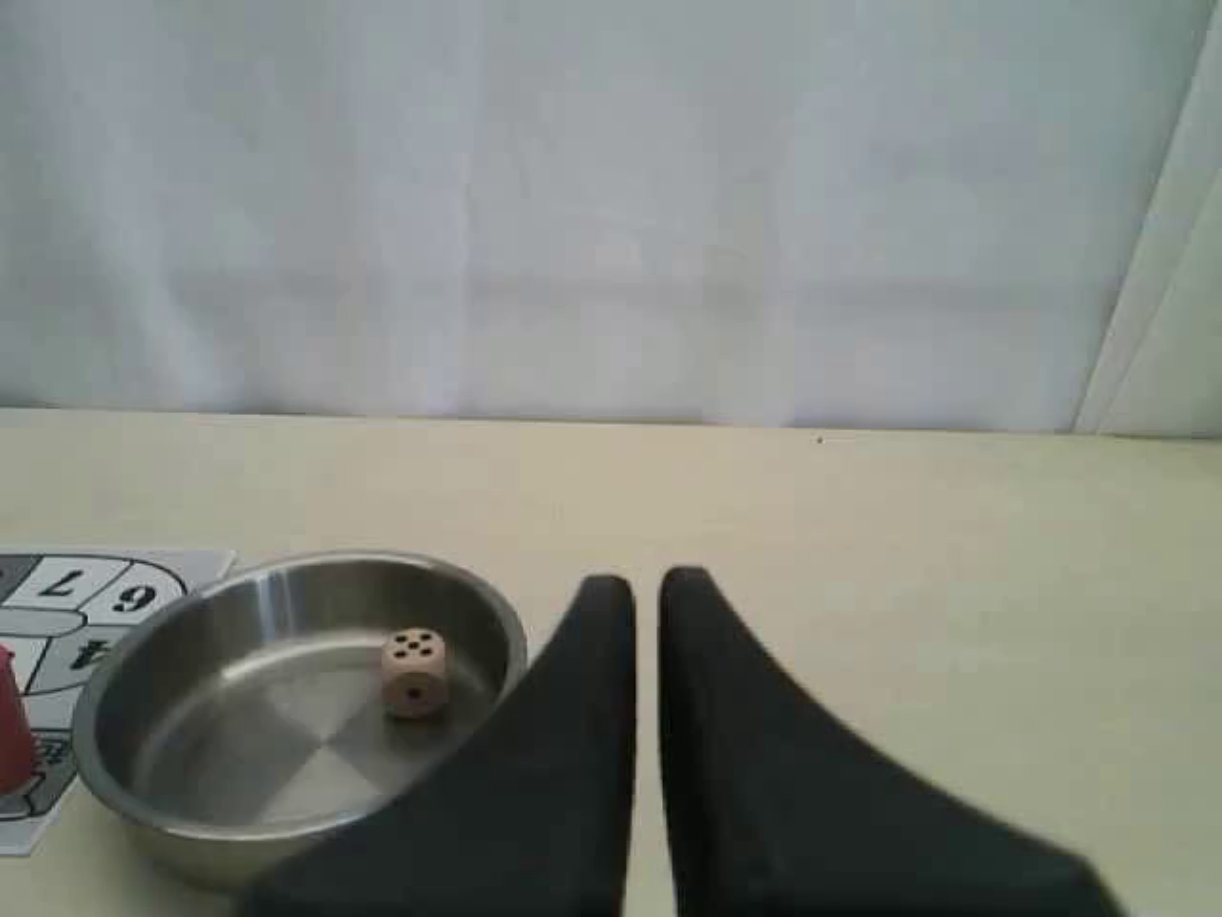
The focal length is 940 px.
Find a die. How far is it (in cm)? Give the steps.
Location: (413, 686)
Endpoints: (415, 629), (415, 717)
Size in pixels = 717 − 629 = 88 px
True size ≈ 3.9 cm
Distance from the camera = focal length × true size / size in pixels = 940 × 3.9 / 88 = 41.7 cm
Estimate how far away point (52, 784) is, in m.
0.40
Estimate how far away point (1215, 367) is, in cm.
70.0
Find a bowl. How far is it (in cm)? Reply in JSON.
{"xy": [235, 734], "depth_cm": 42.0}
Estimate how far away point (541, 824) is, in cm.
6.2
